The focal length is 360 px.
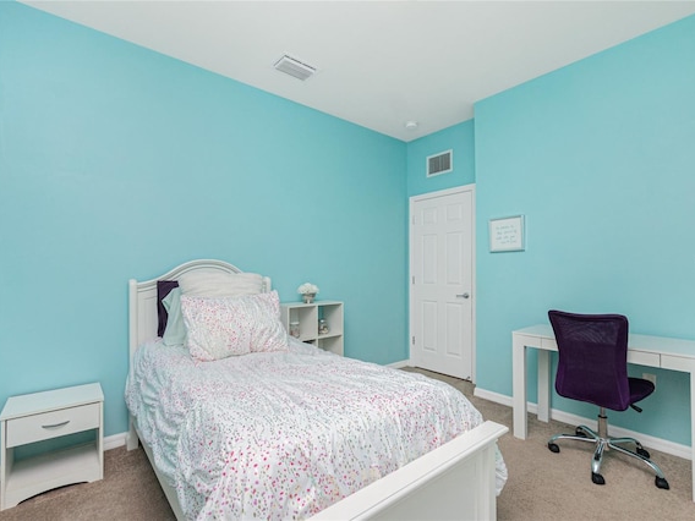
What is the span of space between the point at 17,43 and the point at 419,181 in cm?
363

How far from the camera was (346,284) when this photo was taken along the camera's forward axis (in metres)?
3.91

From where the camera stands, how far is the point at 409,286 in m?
4.53

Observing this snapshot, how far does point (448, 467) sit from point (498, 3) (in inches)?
99.4

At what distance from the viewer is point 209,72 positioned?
2949 mm

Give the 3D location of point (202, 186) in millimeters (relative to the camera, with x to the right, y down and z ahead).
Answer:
(-1147, -587, 2891)

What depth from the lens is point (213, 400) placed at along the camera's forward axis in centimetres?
143

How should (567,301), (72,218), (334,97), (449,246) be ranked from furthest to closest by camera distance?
1. (449,246)
2. (334,97)
3. (567,301)
4. (72,218)

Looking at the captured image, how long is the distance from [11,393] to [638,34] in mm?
4638

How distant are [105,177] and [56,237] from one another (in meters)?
0.49

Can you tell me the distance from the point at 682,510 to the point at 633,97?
2546mm

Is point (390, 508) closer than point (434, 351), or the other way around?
point (390, 508)

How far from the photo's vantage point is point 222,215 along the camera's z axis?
3.00 metres

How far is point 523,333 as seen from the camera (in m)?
2.67

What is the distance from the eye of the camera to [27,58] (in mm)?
2224

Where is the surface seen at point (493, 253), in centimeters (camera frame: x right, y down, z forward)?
(136, -6, 338)

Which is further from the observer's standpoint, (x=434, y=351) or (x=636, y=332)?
(x=434, y=351)

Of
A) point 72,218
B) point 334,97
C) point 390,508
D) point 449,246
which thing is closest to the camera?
point 390,508

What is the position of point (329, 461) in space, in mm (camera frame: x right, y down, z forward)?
(-56, 647, 1172)

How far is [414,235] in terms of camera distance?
4.47 metres

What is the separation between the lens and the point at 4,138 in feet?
7.04

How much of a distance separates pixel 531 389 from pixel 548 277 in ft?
3.22
